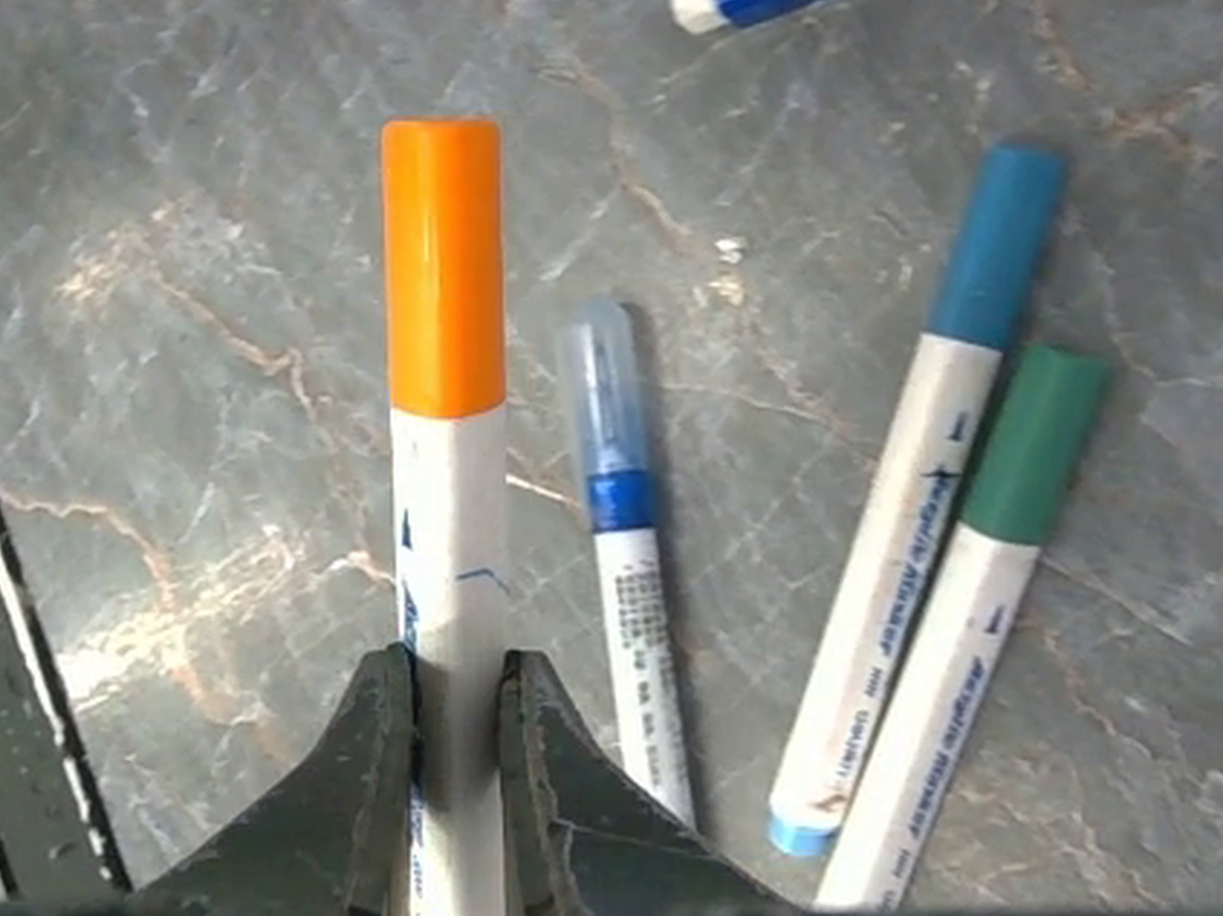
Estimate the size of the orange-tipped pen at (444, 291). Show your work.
Actual size ≈ 3.0 cm
Endpoints: (439, 122), (448, 417)
Size in pixels = sqrt((448 - 439)^2 + (417 - 122)^2) = 295 px
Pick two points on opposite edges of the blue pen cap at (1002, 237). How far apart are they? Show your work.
Actual size ≈ 3.0 cm
Endpoints: (966, 342), (1034, 149)
Size in pixels = sqrt((1034 - 966)^2 + (342 - 149)^2) = 205 px
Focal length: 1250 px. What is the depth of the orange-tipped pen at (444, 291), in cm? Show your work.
Depth = focal length * actual size / size in pixels = 1250 * 3.0 / 295 = 12.7 cm
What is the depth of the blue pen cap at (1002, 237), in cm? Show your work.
Depth = focal length * actual size / size in pixels = 1250 * 3.0 / 205 = 18.3 cm
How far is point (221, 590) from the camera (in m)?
0.300
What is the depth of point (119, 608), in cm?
31.9
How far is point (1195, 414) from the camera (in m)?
0.189
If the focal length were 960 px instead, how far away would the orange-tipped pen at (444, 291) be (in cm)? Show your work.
Depth = focal length * actual size / size in pixels = 960 * 3.0 / 295 = 9.8 cm
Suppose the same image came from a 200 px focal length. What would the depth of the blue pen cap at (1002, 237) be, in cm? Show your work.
Depth = focal length * actual size / size in pixels = 200 * 3.0 / 205 = 2.9 cm
